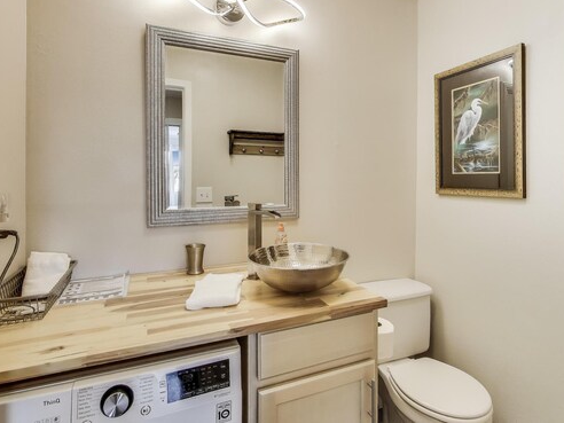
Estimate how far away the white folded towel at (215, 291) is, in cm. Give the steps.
Edges: (185, 301), (241, 295)
Actual span ~ 19.1 cm
Span in pixels = sqrt((241 - 185)**2 + (301 - 295)**2) = 56 px
Focal length ~ 320 px
Depth = focal length * actual span / span in pixels = 320 * 19.1 / 56 = 109.1 cm
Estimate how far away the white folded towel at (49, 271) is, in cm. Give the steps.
Edges: (25, 268), (69, 268)
Actual span ~ 15.4 cm
Span in pixels = 69 - 25 = 44 px
Depth = focal length * actual span / span in pixels = 320 * 15.4 / 44 = 112.0 cm
